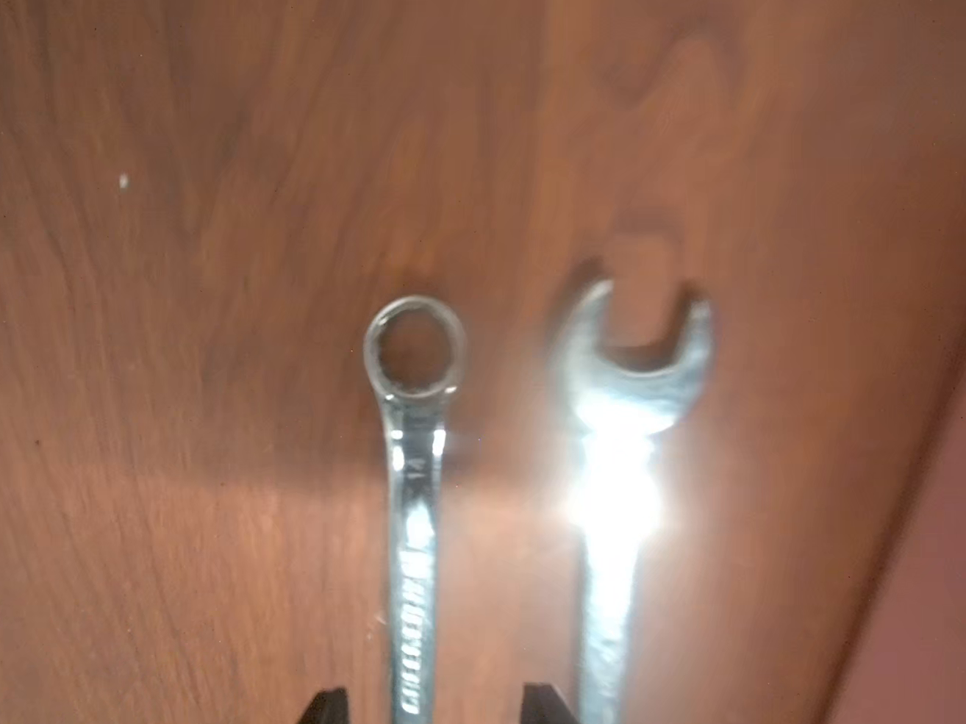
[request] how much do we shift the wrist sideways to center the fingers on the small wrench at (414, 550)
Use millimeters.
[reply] left: 7mm
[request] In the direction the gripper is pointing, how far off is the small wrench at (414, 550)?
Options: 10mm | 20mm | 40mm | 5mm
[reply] 40mm
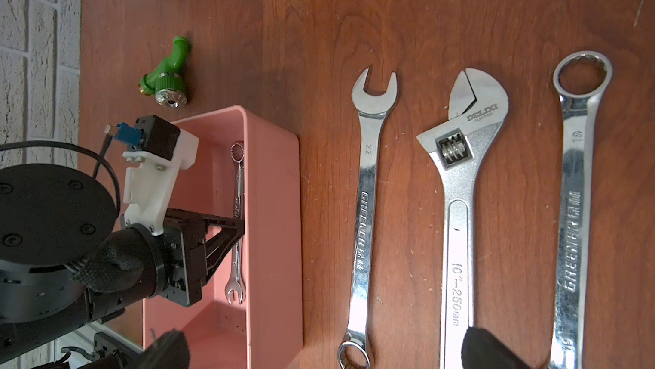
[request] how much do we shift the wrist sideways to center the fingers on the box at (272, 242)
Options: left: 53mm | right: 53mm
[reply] left: 53mm
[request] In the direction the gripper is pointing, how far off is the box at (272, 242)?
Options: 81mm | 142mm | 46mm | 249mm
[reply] 142mm
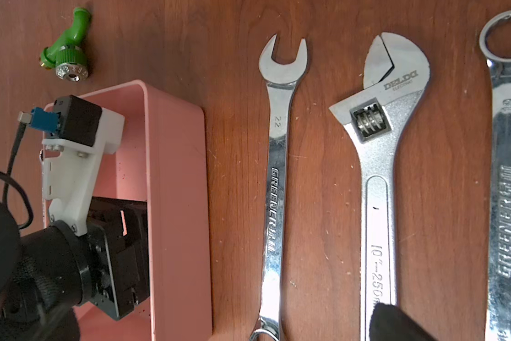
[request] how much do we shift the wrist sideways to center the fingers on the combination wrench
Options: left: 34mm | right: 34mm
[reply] right: 34mm
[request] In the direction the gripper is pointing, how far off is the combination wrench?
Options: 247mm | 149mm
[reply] 149mm
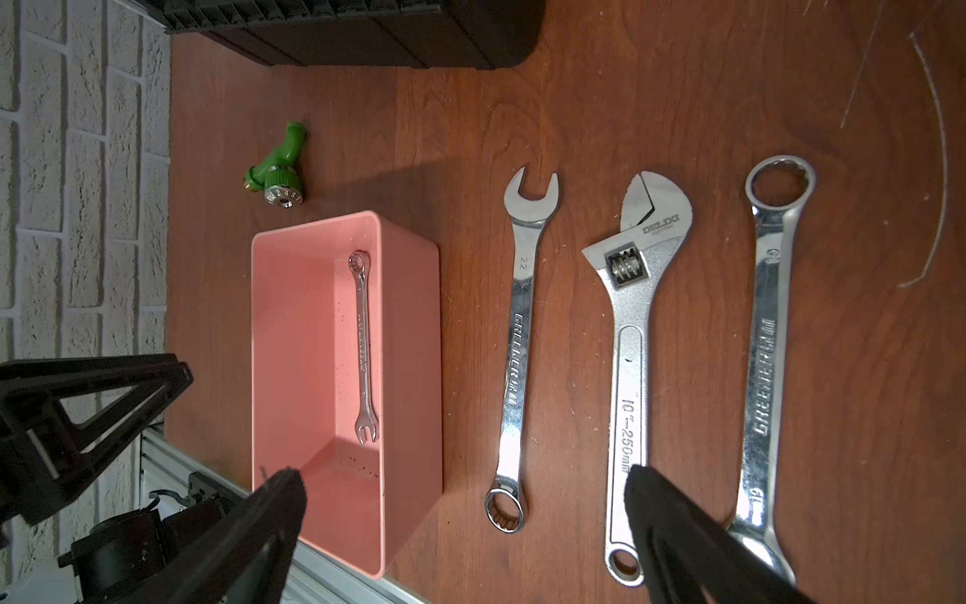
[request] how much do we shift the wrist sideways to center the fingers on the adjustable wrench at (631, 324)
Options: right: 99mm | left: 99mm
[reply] right: 99mm
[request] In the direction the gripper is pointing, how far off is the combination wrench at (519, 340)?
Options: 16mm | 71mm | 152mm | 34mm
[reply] 152mm
